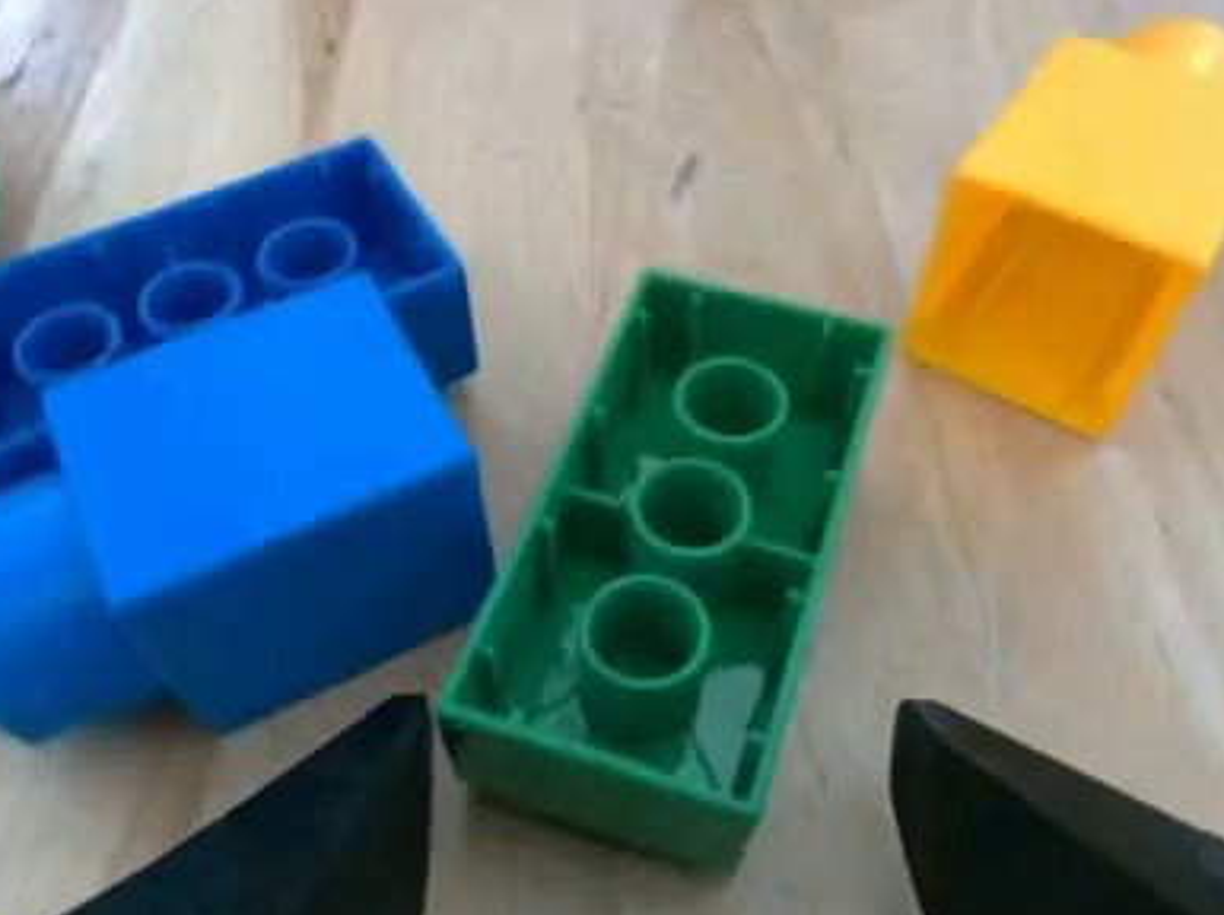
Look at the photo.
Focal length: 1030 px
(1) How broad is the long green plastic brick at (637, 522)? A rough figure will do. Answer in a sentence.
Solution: That'd be about 0.03 m.
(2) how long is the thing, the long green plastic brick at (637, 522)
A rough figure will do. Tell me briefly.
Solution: 0.06 m.
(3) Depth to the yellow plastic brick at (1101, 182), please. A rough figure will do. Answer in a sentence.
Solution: The depth is 0.12 m.
